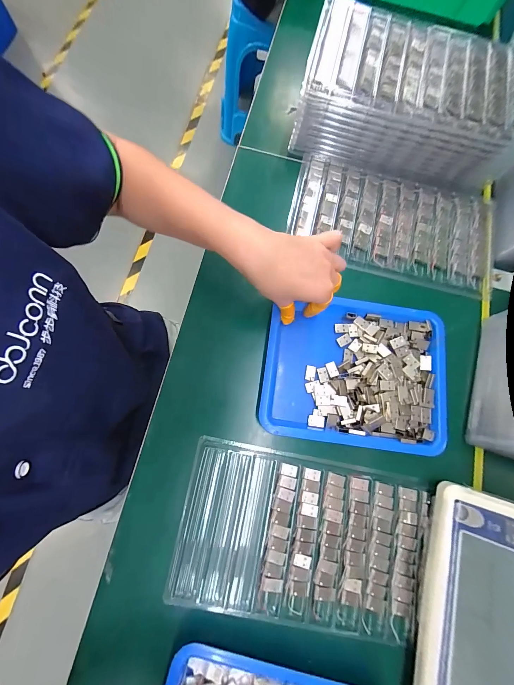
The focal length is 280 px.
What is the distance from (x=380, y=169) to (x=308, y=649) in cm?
60.4

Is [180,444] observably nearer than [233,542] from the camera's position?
No

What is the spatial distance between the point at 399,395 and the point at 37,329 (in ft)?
1.167

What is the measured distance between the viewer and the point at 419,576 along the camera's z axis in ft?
0.975

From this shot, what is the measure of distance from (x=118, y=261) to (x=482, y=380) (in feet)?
3.829

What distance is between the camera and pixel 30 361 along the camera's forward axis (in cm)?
18.1

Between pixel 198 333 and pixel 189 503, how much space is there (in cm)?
20.1

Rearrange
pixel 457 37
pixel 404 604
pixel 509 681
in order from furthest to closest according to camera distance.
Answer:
pixel 457 37 > pixel 404 604 > pixel 509 681

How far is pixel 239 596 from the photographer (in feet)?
0.934

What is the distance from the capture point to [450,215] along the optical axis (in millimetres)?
405

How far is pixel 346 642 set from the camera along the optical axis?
28.5 cm

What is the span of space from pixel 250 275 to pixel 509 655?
0.407m

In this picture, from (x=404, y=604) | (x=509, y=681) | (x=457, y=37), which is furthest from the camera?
(x=457, y=37)

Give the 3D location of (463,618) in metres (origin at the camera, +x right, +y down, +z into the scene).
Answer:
(0.195, 0.261, 0.261)

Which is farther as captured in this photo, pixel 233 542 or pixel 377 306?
pixel 377 306

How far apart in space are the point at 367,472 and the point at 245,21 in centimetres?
141.3

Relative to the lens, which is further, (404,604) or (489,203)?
(489,203)

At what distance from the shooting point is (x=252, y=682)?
0.268m

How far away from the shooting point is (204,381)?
38.0 centimetres

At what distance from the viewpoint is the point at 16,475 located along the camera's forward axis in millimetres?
183

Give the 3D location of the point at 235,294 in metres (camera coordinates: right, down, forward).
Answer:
(-0.029, -0.064, 0.372)

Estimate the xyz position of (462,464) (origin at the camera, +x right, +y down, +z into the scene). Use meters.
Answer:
(0.249, 0.149, 0.335)

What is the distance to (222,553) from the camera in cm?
29.6
